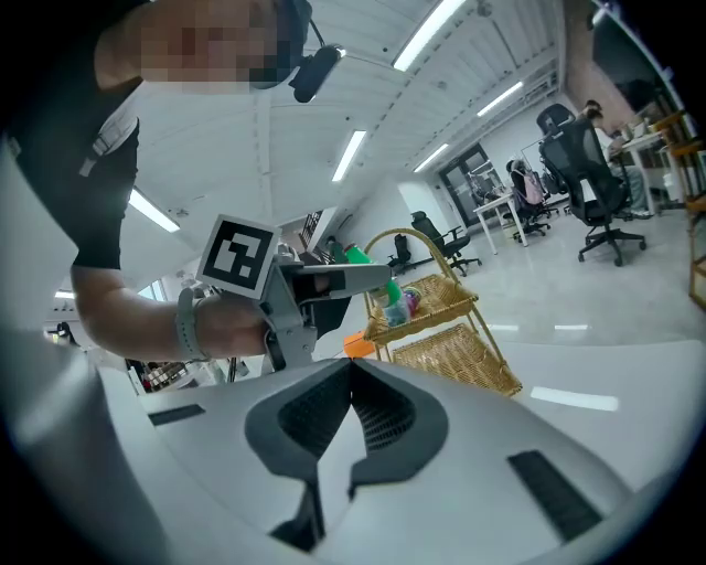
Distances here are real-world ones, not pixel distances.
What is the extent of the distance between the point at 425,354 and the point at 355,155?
365.4cm

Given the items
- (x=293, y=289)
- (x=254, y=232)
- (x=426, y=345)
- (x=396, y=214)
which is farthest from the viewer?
(x=396, y=214)

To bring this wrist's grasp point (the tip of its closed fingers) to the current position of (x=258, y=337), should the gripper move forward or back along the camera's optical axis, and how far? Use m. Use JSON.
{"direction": "forward", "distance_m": 0.040}

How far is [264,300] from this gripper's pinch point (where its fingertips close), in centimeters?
8.2

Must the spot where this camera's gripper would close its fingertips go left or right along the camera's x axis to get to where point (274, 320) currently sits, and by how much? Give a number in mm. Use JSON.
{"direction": "left", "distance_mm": 65}

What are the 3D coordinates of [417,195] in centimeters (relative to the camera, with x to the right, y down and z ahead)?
(181.8, -237.7, 439.4)

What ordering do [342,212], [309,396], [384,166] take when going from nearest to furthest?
1. [309,396]
2. [384,166]
3. [342,212]

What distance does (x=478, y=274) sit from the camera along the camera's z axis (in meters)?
1.846

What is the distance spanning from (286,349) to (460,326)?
0.430 meters

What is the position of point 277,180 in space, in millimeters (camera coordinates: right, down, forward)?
(-1440, -1806, 2675)

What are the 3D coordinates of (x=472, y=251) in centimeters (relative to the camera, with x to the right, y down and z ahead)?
(238.9, -53.9, 295.0)

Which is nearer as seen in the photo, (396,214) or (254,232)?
(254,232)

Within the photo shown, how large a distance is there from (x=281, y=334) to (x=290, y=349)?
0.018 meters

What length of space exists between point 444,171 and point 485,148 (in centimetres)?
161.2

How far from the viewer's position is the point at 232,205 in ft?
8.543

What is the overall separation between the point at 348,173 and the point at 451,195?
3730mm

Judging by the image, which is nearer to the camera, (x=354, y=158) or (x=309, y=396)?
(x=309, y=396)

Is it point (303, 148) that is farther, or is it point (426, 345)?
point (303, 148)

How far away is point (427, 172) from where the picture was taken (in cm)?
486.0

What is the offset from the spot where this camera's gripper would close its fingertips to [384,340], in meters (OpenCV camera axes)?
(0.048, 0.034, 0.113)

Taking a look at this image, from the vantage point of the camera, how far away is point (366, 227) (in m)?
5.443

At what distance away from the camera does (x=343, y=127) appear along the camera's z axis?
2.138m

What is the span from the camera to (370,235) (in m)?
5.484

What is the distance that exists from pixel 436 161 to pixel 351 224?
3558 millimetres

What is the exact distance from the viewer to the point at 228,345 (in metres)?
0.136

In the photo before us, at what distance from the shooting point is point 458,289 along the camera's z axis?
0.770ft

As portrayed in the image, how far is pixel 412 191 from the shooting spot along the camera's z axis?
4.340 m
